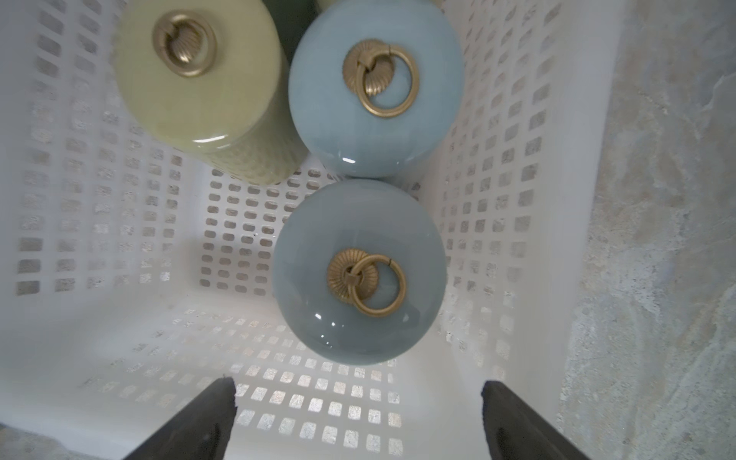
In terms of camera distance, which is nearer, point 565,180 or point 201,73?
point 565,180

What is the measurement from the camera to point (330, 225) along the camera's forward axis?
0.386 feet

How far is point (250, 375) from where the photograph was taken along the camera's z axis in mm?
150

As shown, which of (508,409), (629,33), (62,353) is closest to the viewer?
(508,409)

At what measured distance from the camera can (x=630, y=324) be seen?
0.643 feet

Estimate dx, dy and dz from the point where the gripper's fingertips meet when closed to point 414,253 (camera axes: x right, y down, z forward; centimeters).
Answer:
(2.5, -4.6, 2.2)

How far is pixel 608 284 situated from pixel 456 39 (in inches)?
8.04

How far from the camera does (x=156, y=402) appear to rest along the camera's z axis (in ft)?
0.412

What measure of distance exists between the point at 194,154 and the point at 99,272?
12.0cm

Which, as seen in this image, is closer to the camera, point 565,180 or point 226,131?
point 565,180

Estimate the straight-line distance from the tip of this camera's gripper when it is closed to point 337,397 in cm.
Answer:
6.0

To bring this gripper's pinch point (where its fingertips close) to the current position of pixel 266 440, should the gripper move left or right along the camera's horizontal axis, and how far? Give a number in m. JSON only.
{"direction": "left", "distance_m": 0.041}

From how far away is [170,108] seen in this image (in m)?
0.119

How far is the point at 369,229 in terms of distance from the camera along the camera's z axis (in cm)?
11.6

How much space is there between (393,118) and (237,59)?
0.076 m

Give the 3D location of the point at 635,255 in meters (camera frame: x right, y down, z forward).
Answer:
(0.211, 0.009, 0.196)

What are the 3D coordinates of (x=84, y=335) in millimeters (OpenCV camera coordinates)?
(-163, 52, 154)

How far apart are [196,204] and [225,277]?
65mm

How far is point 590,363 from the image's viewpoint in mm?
199

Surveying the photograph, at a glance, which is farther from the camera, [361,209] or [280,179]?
[280,179]

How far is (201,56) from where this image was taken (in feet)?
0.377

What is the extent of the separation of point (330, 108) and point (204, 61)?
0.194ft

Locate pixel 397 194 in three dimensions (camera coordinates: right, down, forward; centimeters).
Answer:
(1.9, -2.1, 12.1)

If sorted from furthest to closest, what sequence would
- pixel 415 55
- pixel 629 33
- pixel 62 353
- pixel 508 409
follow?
pixel 629 33
pixel 62 353
pixel 415 55
pixel 508 409

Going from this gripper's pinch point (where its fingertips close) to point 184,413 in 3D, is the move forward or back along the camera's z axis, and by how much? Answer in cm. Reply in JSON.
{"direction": "back", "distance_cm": 2.7}

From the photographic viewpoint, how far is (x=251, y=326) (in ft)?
0.650

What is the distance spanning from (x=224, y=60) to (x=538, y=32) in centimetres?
13.7
